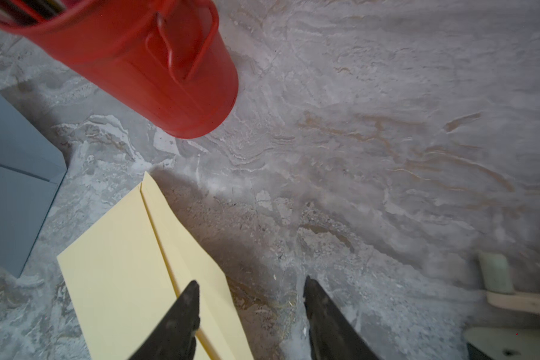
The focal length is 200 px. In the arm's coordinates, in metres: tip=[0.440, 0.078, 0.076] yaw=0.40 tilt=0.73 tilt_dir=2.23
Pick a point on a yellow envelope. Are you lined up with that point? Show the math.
Yellow envelope: pixel (124, 265)
Going straight down, the gripper lands at: (274, 268)
Gap right in the image ≈ -0.136 m
Gap up in the image ≈ -0.003 m
Image right, in the arm's axes = (cos(yaw), sin(yaw)) = (cos(0.40), sin(0.40)) = (0.921, 0.389)
Image up, in the arm's axes = (-sin(yaw), cos(yaw)) = (-0.389, 0.921)
Move = gap right × image right + gap up × image up = -0.136 × (0.921, 0.389) + (-0.003) × (-0.389, 0.921) = (-0.124, -0.056) m
Goal = tip + move = (0.440, 0.078) + (-0.124, -0.056) = (0.316, 0.022) m
Distance to move = √((-0.124)² + (-0.056)²) = 0.136 m
Lined up (within 0.02 m)? 0.136 ≥ 0.02, so no
